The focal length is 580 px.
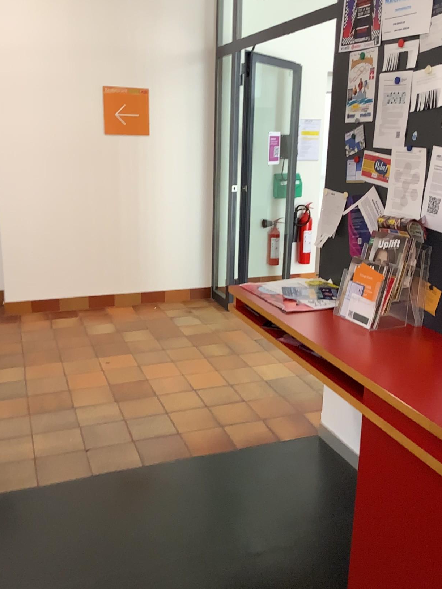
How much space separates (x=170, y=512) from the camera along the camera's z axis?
8.27 feet

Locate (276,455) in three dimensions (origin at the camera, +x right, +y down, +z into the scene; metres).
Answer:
(0.28, 0.82, 2.98)

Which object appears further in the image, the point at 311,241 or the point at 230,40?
the point at 230,40

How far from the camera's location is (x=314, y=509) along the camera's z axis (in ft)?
8.36

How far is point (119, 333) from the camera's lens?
469 cm

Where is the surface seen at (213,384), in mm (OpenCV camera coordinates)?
(-46, 590, 3791)

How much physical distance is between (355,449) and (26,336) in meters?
2.80

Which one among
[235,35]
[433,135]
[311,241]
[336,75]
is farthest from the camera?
[235,35]

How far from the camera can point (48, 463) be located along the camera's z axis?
2.86 m

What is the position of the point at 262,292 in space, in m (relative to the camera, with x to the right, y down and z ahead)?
(0.19, -0.01, 2.66)

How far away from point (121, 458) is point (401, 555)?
5.29ft

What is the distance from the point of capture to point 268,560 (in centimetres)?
224

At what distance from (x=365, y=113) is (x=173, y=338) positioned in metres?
2.62

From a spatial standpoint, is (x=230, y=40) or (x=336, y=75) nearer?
(x=336, y=75)

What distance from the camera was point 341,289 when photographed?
2495 mm

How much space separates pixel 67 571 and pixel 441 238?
6.01 feet

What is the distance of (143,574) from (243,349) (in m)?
2.38

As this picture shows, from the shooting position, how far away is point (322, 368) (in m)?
2.04

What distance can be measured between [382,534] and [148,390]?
7.01 ft

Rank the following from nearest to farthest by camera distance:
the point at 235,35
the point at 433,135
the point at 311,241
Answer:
the point at 433,135 < the point at 311,241 < the point at 235,35

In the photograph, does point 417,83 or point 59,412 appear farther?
point 59,412

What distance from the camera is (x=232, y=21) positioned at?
4.77 m

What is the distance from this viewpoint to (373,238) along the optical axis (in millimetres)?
2312
